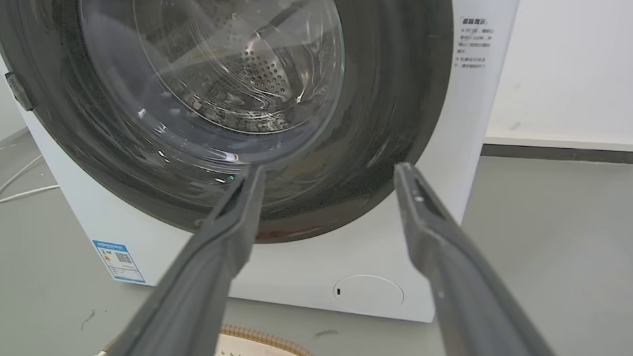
Let me know the depth of the point at (316, 165). Answer in inches.
15.7 in
Checking: how far is the point at (352, 196) from my camera right now (inches)?
15.6 in
Q: distance between the point at (621, 47) and the point at (287, 333) (inches)?
40.3 in
Would you say the point at (332, 159) is behind the point at (287, 333), depth-wise, from the camera's view? Yes or no?
no
How distant is the point at (541, 225) from the point at (332, 159) (inches)?
26.4 in
Estimate depth: the point at (613, 62). Answer in inches.
31.4 in
At what distance from the camera does the point at (621, 47) appear (inches)?
30.5 in
What's the camera depth reading for the point at (541, 225) (inches)?
31.0 in
